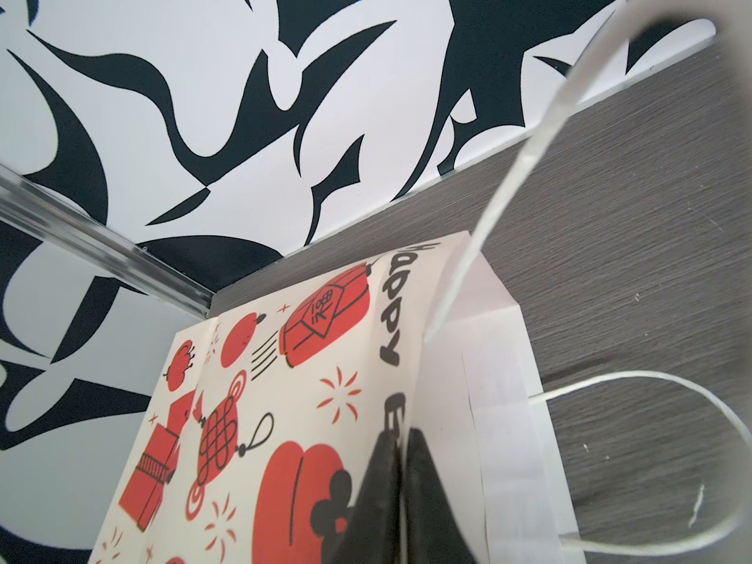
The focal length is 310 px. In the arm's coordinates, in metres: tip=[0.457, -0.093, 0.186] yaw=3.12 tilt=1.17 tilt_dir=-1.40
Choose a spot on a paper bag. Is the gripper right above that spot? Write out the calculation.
Paper bag: at (309, 372)
Going straight down, the gripper lands at: (494, 497)
Offset right in the picture: about -0.047 m
Offset up in the picture: about 0.035 m
Picture right, in the arm's axes = (cos(yaw), sin(yaw)) = (cos(3.12), sin(3.12)) = (-1.000, 0.022)
Picture up, in the arm's axes = (-sin(yaw), cos(yaw)) = (-0.022, -1.000)
Move = offset right * picture right + offset up * picture up = -0.047 * (-1.000, 0.022) + 0.035 * (-0.022, -1.000) = (0.046, -0.036) m
Goal = tip + move = (0.457, -0.093) + (0.046, -0.036) = (0.503, -0.129) m
Distance to move = sqrt(0.046^2 + (-0.036)^2) = 0.058 m
Lined up (within 0.02 m)? 0.058 >= 0.02, so no
